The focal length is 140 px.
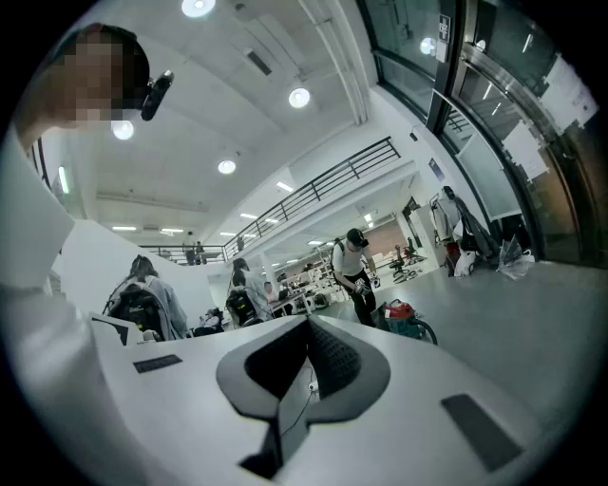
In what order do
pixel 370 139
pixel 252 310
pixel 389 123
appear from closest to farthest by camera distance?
1. pixel 252 310
2. pixel 389 123
3. pixel 370 139

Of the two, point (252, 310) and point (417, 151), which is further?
point (417, 151)

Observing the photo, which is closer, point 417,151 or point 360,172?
point 417,151

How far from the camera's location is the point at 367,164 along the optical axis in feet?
11.80

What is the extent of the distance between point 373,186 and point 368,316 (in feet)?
10.27

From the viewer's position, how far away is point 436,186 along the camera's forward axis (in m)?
2.39

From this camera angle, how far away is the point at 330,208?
3.95 meters

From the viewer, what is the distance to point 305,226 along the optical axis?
4.31 meters

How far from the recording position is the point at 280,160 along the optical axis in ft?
15.77

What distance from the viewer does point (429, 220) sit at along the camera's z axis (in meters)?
3.12

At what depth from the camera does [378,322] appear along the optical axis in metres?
1.48

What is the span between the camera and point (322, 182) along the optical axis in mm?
4216

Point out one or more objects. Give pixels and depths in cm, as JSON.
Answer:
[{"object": "person", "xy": [357, 270], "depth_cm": 193.0}, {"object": "vacuum", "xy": [402, 316], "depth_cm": 122.0}]

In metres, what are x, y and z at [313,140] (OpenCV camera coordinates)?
(0.162, -3.576, 4.195)

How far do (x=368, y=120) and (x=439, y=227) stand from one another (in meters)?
3.90

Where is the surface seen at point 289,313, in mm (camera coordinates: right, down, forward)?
(-504, 1808, 3603)

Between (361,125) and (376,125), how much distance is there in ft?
1.60

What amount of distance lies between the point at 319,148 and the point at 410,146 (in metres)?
2.83
